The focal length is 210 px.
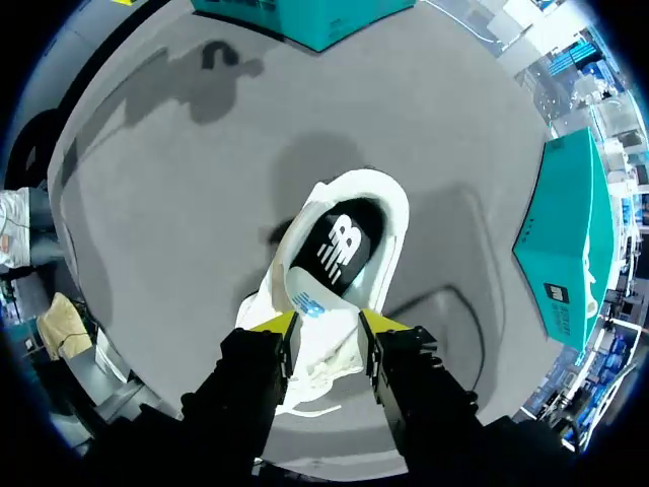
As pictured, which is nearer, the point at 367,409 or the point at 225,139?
the point at 225,139

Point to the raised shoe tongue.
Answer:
(309, 305)

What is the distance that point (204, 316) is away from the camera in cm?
22.2

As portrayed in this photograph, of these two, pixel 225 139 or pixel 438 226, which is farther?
pixel 438 226

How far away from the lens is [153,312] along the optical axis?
0.215 metres

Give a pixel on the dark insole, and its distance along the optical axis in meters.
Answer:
(340, 238), 0.189 meters

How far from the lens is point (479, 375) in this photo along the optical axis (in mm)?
260

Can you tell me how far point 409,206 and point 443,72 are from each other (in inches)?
9.53

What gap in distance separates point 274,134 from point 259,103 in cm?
5.1

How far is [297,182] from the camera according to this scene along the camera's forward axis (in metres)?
0.226

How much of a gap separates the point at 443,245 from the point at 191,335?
349 mm

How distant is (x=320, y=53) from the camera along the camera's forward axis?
0.724 feet

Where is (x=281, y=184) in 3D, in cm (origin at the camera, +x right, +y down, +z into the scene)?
(-5.1, -5.4, 22.5)

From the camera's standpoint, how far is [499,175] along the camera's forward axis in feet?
0.804

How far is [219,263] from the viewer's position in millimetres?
223

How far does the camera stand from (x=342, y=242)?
190 mm

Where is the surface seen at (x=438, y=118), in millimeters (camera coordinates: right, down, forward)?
(149, -158, 235)

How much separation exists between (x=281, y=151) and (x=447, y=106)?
9.56 inches
